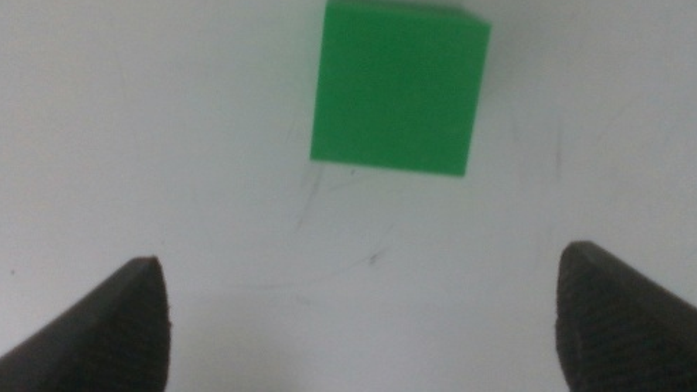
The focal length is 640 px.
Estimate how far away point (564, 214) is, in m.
0.26
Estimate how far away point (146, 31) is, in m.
0.23
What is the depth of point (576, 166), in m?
0.25
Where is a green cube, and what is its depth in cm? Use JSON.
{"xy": [402, 58], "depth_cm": 19.4}
